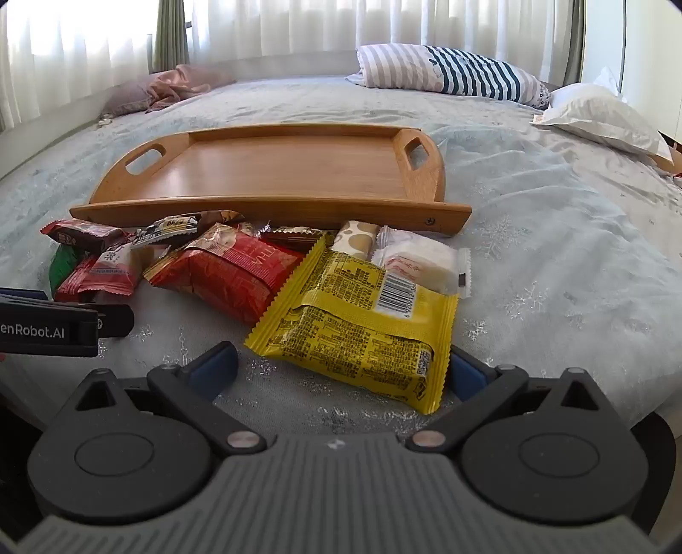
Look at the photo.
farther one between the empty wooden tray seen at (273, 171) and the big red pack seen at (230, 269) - The empty wooden tray
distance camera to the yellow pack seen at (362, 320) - 14.3 cm
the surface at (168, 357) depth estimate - 14.3 cm
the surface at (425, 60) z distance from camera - 106.0 cm
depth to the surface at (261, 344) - 13.2 cm
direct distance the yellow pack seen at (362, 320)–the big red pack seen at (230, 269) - 6.9 cm
